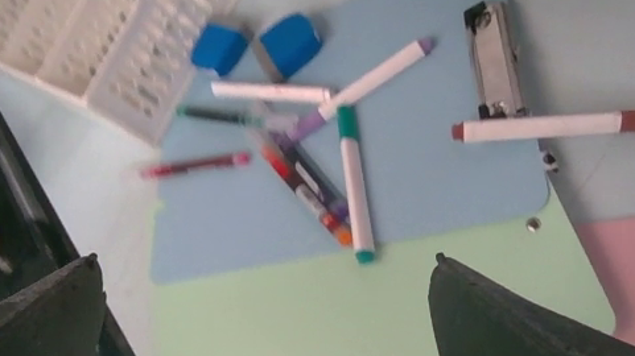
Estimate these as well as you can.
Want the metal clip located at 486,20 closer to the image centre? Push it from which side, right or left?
Right.

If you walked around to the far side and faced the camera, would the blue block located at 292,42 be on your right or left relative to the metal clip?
Right.

